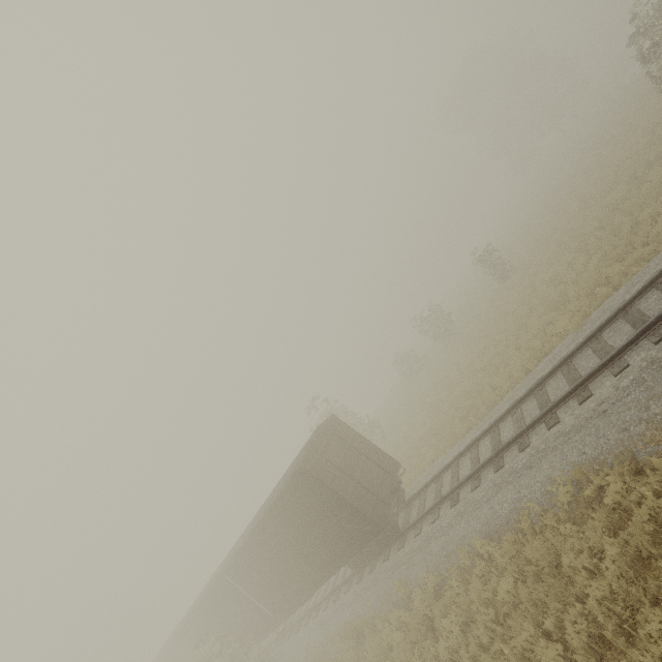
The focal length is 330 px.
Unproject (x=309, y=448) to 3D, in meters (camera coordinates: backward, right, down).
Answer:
(-12.73, -0.82, 4.52)

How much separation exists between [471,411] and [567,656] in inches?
406

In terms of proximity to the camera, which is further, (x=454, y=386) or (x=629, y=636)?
(x=454, y=386)

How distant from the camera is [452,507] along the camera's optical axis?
10.8 m

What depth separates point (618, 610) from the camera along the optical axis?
5.20 m

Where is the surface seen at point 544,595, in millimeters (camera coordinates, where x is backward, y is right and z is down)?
(-6547, 4225, 5227)

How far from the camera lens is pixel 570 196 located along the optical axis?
22.6 meters

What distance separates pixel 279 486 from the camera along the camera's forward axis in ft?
44.4

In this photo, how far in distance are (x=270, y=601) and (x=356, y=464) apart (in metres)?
8.53

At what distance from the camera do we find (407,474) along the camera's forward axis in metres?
17.4

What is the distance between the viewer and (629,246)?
1191 cm

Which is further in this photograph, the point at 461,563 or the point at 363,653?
the point at 363,653

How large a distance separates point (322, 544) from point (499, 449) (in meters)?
7.81

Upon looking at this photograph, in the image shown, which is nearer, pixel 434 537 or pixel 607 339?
pixel 607 339

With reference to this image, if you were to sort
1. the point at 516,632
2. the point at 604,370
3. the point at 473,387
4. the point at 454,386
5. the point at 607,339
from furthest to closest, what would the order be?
the point at 454,386, the point at 473,387, the point at 607,339, the point at 604,370, the point at 516,632

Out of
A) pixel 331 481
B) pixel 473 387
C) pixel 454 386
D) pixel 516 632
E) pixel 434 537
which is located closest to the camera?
pixel 516 632

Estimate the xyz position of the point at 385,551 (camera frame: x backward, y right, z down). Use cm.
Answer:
(-1306, 214, 872)

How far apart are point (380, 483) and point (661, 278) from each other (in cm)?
1083

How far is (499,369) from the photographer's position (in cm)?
1530

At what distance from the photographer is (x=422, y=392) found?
86.6 ft

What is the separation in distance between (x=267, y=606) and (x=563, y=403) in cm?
1602
